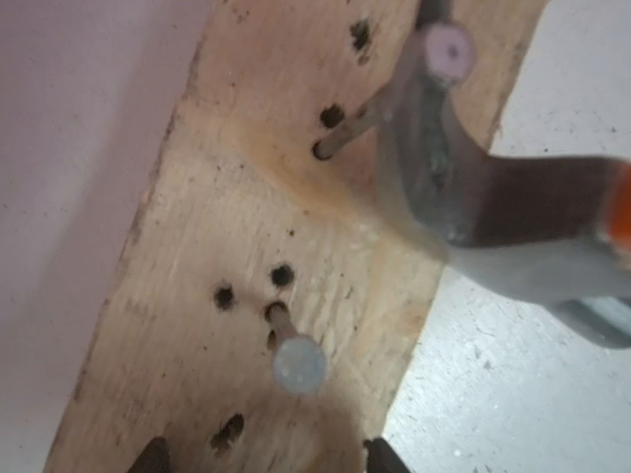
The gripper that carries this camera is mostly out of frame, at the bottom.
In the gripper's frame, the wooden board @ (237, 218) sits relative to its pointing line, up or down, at 50 mm up.
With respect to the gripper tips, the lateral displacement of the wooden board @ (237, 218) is 7 mm to the left.
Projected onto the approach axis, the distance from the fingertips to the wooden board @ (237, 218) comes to 27 mm.
